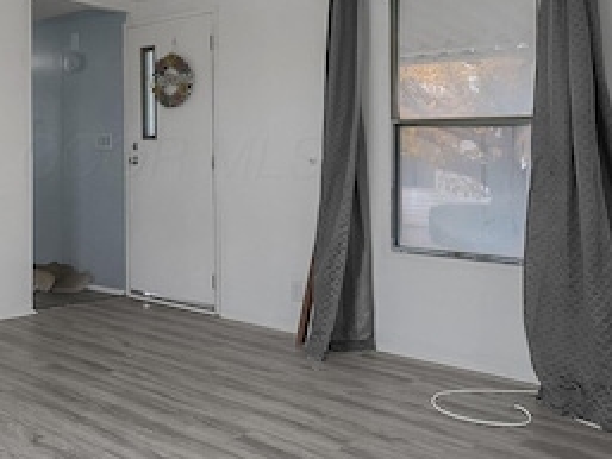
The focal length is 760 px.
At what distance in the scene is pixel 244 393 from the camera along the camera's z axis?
3.57 m

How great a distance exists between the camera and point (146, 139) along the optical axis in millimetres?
5435

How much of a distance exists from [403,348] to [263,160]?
1398 mm

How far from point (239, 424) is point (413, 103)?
1.96 meters

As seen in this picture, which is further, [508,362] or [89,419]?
[508,362]

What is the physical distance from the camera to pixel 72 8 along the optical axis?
5.64 meters

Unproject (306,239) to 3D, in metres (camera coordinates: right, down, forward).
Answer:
(-0.02, 0.05, 4.64)

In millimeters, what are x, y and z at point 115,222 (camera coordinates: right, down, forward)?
(-1499, -53, 5781)

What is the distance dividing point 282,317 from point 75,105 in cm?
269

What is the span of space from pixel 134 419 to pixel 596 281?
200cm

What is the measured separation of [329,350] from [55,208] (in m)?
3.10

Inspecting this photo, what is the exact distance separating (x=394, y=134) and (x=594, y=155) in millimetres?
1105

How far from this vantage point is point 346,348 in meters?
4.38

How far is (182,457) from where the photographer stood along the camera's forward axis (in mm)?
2796

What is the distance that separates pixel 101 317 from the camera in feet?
16.4

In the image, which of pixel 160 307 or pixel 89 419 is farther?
pixel 160 307

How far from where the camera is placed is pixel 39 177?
6267 millimetres

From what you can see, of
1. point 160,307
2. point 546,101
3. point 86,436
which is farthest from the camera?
point 160,307

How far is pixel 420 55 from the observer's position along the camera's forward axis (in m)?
4.12

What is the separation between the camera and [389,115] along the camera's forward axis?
4.23 meters

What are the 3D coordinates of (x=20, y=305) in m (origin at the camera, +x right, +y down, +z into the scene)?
(-1.93, 0.52, 4.92)

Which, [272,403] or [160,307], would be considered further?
[160,307]

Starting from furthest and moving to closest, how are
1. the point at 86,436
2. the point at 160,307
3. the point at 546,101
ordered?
the point at 160,307, the point at 546,101, the point at 86,436
